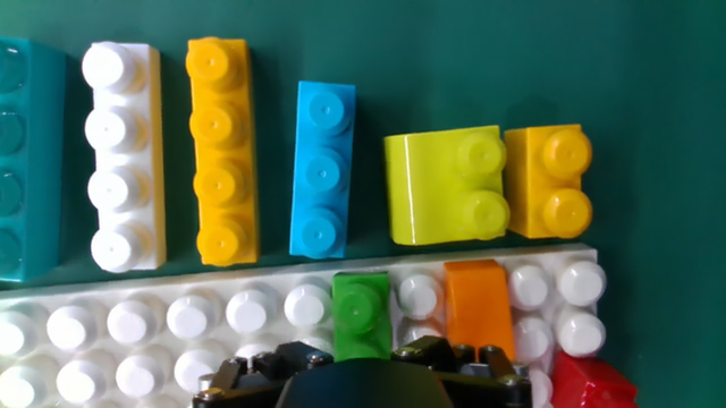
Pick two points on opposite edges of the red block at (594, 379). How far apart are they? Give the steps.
Real size ≈ 4.2 cm
Endpoints: (553, 379), (626, 379)
Apparent size = 626 − 553 = 73 px
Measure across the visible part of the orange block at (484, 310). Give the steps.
Real size ≈ 3.6 cm
Endpoints: (446, 313), (510, 308)
Apparent size = √((510 − 446)² + (313 − 308)²) = 64 px
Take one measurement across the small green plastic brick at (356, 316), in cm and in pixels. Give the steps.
Real size ≈ 3.1 cm
Endpoints: (334, 317), (388, 315)
Apparent size = √((388 − 334)² + (317 − 315)²) = 54 px
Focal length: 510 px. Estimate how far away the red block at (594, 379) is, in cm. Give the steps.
Distance from the camera = focal length × real size / apparent size = 510 × 4.2 / 73 = 29.3 cm
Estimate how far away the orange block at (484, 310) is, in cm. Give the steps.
Distance from the camera = focal length × real size / apparent size = 510 × 3.6 / 64 = 28.7 cm
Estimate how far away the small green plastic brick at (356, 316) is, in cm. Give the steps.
Distance from the camera = focal length × real size / apparent size = 510 × 3.1 / 54 = 29.3 cm
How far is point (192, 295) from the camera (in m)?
0.29
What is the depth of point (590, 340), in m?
0.31
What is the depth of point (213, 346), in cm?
29.6
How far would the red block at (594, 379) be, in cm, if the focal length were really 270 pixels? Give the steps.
Distance from the camera = focal length × real size / apparent size = 270 × 4.2 / 73 = 15.5 cm
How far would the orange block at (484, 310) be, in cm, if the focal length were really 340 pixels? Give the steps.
Distance from the camera = focal length × real size / apparent size = 340 × 3.6 / 64 = 19.1 cm
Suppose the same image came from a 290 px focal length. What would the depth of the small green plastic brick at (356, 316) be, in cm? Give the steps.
Distance from the camera = focal length × real size / apparent size = 290 × 3.1 / 54 = 16.6 cm
